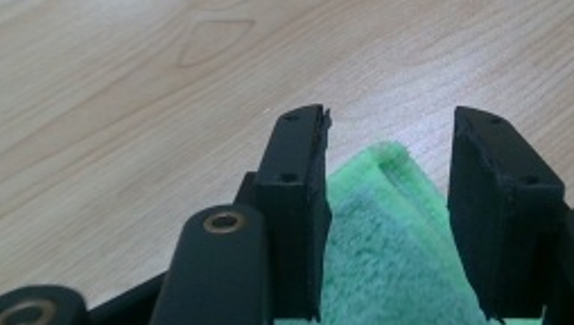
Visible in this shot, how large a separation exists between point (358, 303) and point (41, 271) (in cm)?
8.9

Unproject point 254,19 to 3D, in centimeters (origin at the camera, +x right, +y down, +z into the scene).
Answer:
(-1.1, -5.2, 18.1)

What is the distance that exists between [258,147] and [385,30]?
65 mm

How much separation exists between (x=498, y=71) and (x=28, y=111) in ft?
0.522

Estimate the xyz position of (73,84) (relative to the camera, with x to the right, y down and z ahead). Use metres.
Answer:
(-0.069, -0.026, 0.173)

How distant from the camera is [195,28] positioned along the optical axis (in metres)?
0.180

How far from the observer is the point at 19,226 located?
155mm

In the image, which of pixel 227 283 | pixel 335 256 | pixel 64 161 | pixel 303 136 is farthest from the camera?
pixel 64 161

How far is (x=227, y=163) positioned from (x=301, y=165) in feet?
0.256

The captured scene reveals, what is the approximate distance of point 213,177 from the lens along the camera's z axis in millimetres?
158

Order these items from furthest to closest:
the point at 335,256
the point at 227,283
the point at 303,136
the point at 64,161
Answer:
the point at 64,161
the point at 335,256
the point at 303,136
the point at 227,283

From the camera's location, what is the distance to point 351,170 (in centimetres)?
15.4

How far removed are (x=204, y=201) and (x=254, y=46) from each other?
0.193ft

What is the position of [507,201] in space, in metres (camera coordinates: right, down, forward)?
(0.034, 0.006, 0.071)

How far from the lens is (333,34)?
0.177 m

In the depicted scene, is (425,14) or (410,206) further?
(425,14)

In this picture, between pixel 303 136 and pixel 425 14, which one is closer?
pixel 303 136

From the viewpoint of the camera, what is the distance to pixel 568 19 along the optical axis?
0.579 feet

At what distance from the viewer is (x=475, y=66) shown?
0.557 feet

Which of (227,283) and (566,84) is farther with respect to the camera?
(566,84)

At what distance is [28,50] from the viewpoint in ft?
0.586

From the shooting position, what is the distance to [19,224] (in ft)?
0.508

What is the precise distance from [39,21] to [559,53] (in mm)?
188
